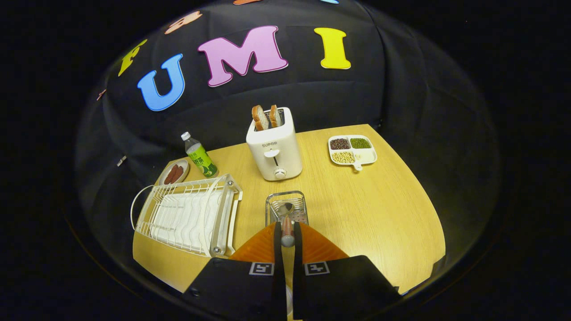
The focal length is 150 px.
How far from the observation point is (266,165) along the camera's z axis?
36.2 cm

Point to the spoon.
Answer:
[287, 225]

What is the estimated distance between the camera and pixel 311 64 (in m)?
0.471

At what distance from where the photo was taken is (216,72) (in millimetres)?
430

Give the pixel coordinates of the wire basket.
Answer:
(286, 207)

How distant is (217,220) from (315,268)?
0.254 meters

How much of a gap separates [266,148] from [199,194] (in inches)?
11.50

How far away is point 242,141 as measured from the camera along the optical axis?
0.700m

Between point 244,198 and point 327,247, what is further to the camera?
point 244,198

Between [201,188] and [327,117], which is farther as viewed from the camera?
[327,117]

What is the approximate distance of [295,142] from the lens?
34.5 cm

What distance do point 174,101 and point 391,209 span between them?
0.933m

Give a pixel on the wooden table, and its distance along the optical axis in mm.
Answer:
[379,209], 276 mm

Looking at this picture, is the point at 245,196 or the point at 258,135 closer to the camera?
the point at 258,135

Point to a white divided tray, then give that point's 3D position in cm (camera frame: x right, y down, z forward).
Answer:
(353,150), at (20.1, -5.7, 42.2)

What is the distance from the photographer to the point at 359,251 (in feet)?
0.706

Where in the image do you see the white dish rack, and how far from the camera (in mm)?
[190, 214], 345 mm

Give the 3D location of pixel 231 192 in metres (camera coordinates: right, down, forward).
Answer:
(-0.160, 0.083, 0.379)

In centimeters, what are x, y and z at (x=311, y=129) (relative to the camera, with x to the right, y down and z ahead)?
(11.3, -21.2, 71.6)

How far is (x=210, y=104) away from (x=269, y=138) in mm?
453

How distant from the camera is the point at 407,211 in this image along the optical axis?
0.813 ft

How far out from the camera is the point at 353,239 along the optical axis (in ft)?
0.786

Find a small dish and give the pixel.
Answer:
(174, 172)
